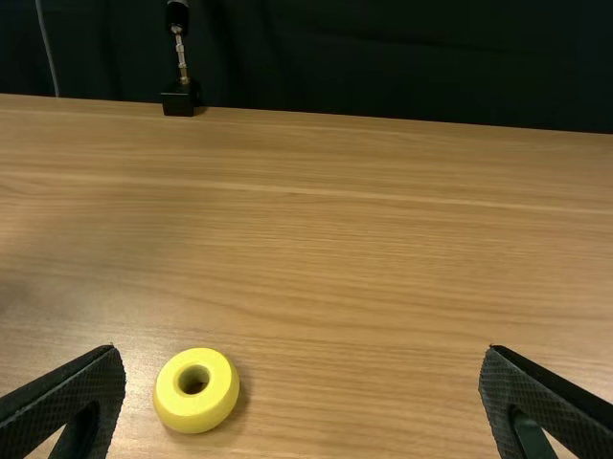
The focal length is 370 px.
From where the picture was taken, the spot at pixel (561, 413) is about 6.5 centimeters away.
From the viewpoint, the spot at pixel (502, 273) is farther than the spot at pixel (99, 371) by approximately 23.9 centimeters.
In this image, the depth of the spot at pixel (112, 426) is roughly 9.0 centimeters.
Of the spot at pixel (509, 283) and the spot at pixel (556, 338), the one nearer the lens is the spot at pixel (556, 338).
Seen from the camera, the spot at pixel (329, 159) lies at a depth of 47.5 centimeters.
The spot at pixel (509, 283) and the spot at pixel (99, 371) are 32.1 centimeters apart.
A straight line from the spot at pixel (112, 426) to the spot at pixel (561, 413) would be 9.7 centimeters long.
